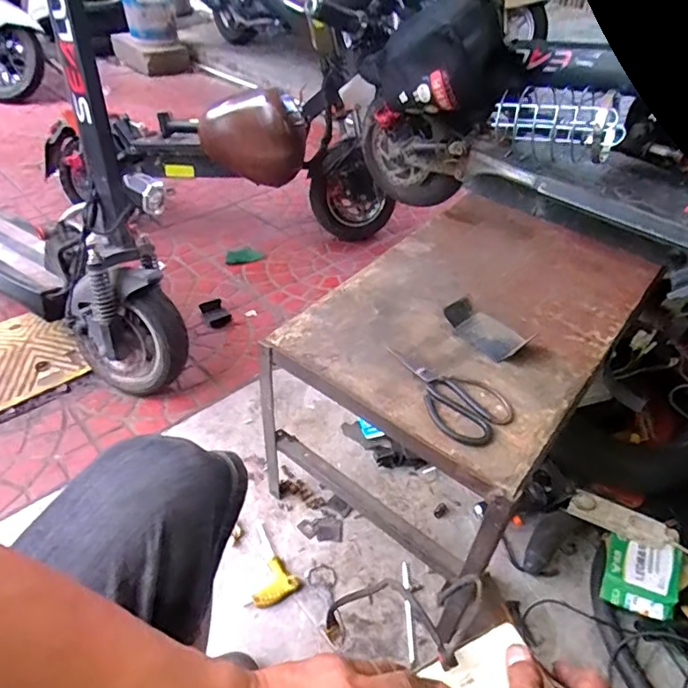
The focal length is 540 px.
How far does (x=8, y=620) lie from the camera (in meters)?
0.264

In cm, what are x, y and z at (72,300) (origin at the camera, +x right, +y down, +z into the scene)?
(-50.3, -8.1, 99.3)

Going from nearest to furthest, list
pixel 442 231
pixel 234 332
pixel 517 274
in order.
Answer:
pixel 517 274 < pixel 442 231 < pixel 234 332

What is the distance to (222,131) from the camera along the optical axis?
1311 mm

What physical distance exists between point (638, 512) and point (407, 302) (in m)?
0.556

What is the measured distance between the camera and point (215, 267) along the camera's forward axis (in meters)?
1.435

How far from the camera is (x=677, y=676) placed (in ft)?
2.508

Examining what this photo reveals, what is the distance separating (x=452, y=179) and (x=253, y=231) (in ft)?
2.449

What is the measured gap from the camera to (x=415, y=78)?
2.846 feet

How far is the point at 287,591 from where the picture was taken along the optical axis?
801 mm

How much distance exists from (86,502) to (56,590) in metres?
0.133

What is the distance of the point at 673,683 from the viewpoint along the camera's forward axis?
76.0 centimetres

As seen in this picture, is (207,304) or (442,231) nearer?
(442,231)

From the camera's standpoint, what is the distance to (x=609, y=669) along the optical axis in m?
0.758

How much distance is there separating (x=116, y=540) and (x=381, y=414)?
300 mm

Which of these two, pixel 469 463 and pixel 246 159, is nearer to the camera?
pixel 469 463

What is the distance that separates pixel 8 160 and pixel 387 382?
218.0 cm

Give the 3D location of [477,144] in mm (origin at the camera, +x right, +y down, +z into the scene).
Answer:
(239, -357, 958)

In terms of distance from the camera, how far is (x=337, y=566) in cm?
84.2

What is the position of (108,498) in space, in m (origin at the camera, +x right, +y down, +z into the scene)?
(-0.181, 0.119, 0.413)

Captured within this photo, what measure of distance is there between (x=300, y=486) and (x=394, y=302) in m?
0.386

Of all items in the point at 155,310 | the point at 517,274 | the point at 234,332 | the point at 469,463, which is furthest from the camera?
the point at 234,332

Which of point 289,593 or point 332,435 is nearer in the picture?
point 289,593
